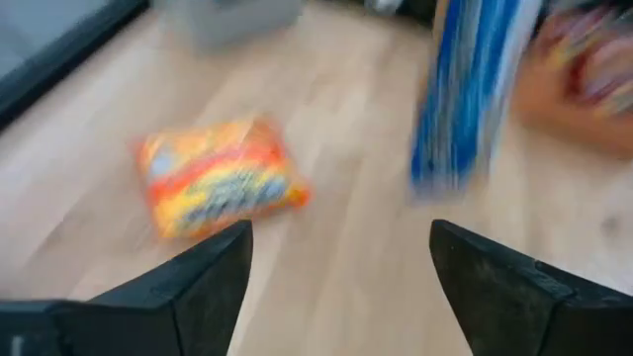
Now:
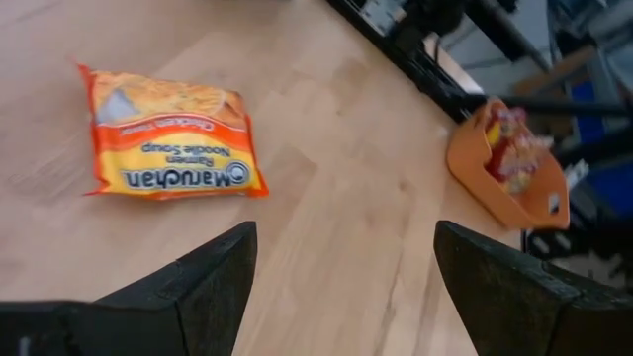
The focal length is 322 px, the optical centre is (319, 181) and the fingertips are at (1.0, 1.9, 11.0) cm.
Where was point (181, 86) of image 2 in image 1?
[208, 131]
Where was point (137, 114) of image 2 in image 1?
[177, 166]
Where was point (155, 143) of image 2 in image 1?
[195, 186]
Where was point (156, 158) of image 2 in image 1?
[198, 198]
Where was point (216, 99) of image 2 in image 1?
[239, 132]
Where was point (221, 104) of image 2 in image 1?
[245, 134]
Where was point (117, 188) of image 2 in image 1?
[172, 232]
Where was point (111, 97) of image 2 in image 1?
[154, 159]
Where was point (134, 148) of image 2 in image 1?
[179, 195]
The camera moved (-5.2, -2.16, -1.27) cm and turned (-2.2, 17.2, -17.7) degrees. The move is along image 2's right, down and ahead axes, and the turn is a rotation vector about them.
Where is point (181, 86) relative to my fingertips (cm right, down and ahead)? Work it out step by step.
Same point in image 1: (208, 131)
Lens distortion: small
Corrected for the turn = (208, 131) rotated by (2.2, -17.2, 17.7) degrees = (111, 56)
Shift in x = 111 - 181 = -70 px
Pixels from centre = 111 - 319 = -208 px
Depth = (focal length * move right - pixels from centre * move ahead) / shift = (322 * (-5.2) - (-208) * (-1.27)) / (-70) = (-1674.4 - 264.16) / (-70) = -1938.56 / (-70) = 27.7 cm
Right of the camera = (x - centre x) * depth / focal length = (181 - 319) * 27.7 / 322 = -11.9 cm
Down from the camera = (y - centre y) * depth / focal length = (86 - 181) * 27.7 / 322 = -8.2 cm
Offset = (right, down, depth) - fingertips = (-11.9, -8.2, 27.7) - (1.0, 1.9, 11.0) = (-12.9, -10.1, 16.7) cm
Is that point where the fingertips would close? no
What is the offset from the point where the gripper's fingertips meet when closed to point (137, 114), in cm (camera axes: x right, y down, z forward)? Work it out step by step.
Same point in image 1: (177, 166)
Lens distortion: small
Corrected for the turn = (177, 166) rotated by (2.2, -17.2, 17.7) degrees = (57, 81)
Shift in x = 57 - 137 = -80 px
Pixels from centre = 57 - 319 = -262 px
Depth = (focal length * move right - pixels from centre * move ahead) / shift = (322 * (-5.2) - (-262) * (-1.27)) / (-80) = (-1674.4 - 332.74) / (-80) = -2007.14 / (-80) = 25.1 cm
Right of the camera = (x - centre x) * depth / focal length = (137 - 319) * 25.1 / 322 = -14.2 cm
Down from the camera = (y - centre y) * depth / focal length = (114 - 181) * 25.1 / 322 = -5.2 cm
Offset = (right, down, depth) - fingertips = (-14.2, -5.2, 25.1) - (1.0, 1.9, 11.0) = (-15.2, -7.1, 14.1) cm
Is that point where the fingertips would close? no
